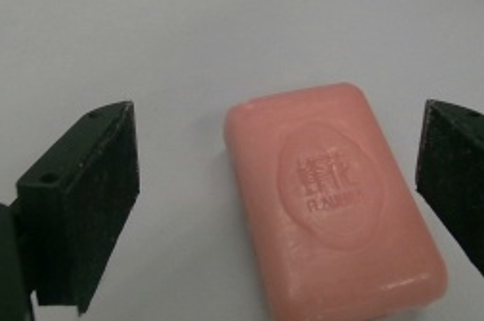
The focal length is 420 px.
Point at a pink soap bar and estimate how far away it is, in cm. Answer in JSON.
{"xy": [349, 258], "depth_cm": 11.8}
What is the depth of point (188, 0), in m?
0.21
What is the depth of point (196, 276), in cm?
14.1
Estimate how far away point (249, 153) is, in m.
0.14
